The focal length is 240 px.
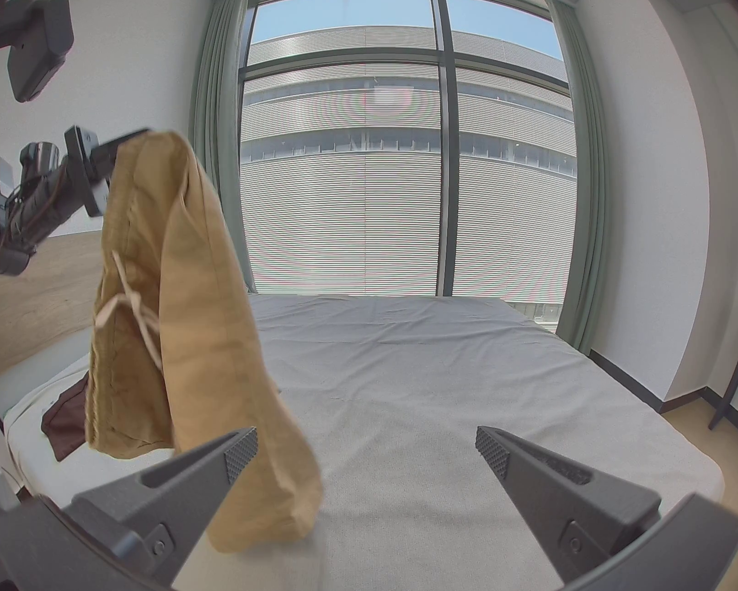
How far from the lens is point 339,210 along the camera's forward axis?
1484 mm

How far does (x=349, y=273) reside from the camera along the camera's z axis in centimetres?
157.4

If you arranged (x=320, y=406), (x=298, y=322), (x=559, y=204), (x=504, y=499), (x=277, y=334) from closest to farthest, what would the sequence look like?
1. (x=504, y=499)
2. (x=320, y=406)
3. (x=277, y=334)
4. (x=298, y=322)
5. (x=559, y=204)

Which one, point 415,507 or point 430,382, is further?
point 430,382

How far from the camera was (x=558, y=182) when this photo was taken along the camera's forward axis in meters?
1.265

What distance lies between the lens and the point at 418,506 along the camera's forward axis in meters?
0.262

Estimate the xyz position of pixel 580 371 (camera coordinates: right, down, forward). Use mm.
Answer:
(676, 231, 572)

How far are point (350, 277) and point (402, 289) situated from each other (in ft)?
1.177

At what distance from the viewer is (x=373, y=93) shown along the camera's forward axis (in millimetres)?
1310

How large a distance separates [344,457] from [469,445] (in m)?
0.228

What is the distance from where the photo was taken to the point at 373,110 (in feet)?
4.389

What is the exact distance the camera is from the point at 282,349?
2.470ft

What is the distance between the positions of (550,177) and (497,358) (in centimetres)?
140.5

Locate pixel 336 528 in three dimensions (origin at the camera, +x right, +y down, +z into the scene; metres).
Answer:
(-0.044, 0.313, 0.233)

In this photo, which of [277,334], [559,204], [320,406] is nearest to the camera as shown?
[320,406]

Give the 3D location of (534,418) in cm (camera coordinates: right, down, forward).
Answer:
(36.5, 26.3, 41.4)

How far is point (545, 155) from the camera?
4.062 ft

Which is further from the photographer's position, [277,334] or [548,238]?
[548,238]

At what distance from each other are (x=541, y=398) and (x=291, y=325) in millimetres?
903

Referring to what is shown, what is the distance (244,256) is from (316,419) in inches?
51.69

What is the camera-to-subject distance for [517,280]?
1436mm

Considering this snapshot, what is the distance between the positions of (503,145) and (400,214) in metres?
0.822

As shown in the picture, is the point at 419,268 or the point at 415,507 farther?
the point at 419,268
